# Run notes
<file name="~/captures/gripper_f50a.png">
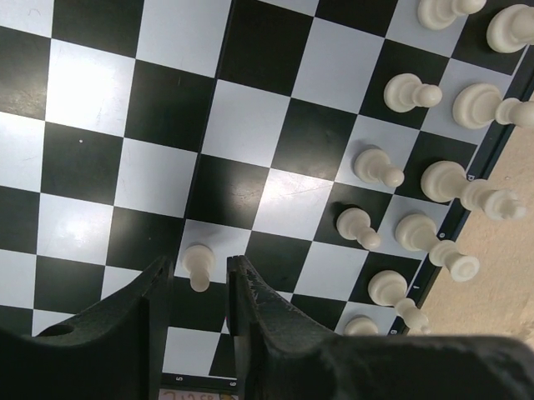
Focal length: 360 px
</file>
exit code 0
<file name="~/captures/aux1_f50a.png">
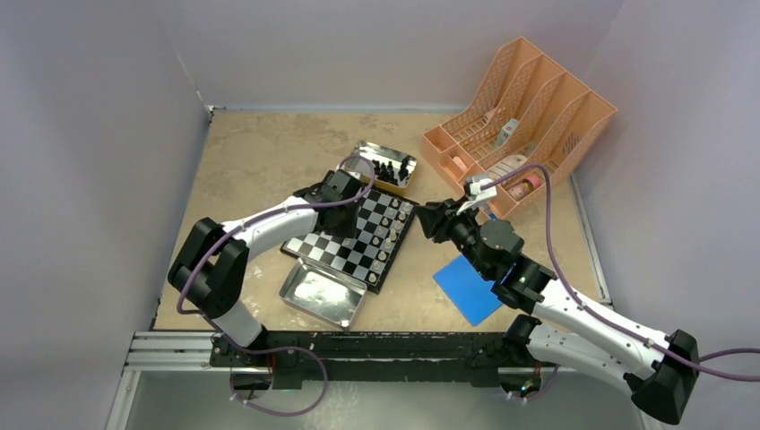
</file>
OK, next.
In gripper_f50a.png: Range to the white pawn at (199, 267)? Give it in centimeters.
roughly 16.8 centimetres

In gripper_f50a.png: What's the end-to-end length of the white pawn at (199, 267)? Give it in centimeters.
roughly 2.2 centimetres

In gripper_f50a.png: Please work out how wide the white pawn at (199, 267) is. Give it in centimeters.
roughly 1.4 centimetres

